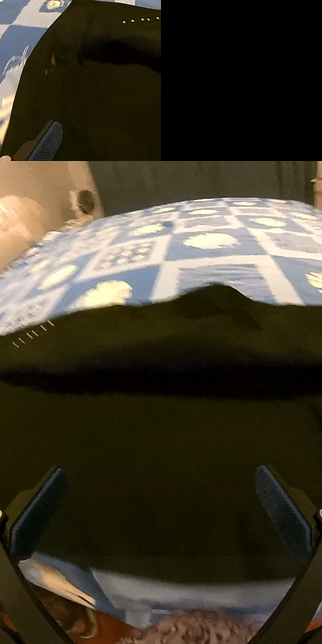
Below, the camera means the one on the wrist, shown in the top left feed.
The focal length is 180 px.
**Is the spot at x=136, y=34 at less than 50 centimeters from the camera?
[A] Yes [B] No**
A

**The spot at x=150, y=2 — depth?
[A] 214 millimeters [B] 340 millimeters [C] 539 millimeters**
B

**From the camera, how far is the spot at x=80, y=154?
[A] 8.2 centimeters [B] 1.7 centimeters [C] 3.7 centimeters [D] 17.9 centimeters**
D

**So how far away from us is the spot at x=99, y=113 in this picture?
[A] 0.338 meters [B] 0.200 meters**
B

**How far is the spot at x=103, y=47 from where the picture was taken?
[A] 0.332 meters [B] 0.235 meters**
B

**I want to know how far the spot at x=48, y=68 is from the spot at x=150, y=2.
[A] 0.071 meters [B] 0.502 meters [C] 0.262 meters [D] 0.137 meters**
C

